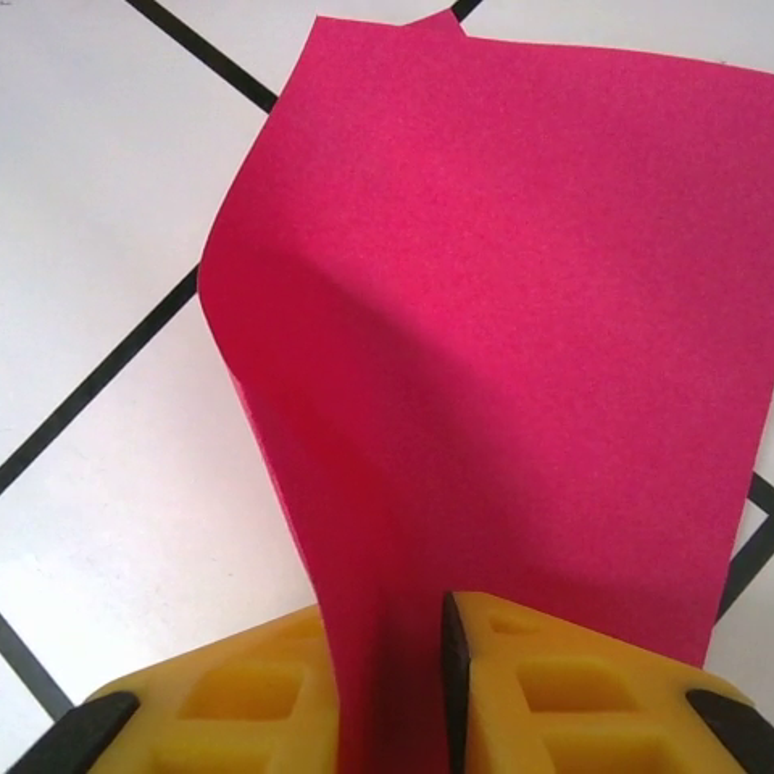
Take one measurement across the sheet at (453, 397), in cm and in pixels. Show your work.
Real size ~ 9.0 cm
Endpoints: (213, 337), (752, 472)
Size in the image = sqrt((752 - 213)**2 + (472 - 337)**2) = 556 px
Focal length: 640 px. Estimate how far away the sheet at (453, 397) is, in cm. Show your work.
Distance from the camera = focal length * real size / size in the image = 640 * 9.0 / 556 = 10.4 cm
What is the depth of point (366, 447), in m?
0.101
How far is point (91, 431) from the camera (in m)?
0.112
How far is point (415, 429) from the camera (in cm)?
10.1
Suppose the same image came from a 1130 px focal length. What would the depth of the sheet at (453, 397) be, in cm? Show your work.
Distance from the camera = focal length * real size / size in the image = 1130 * 9.0 / 556 = 18.3 cm
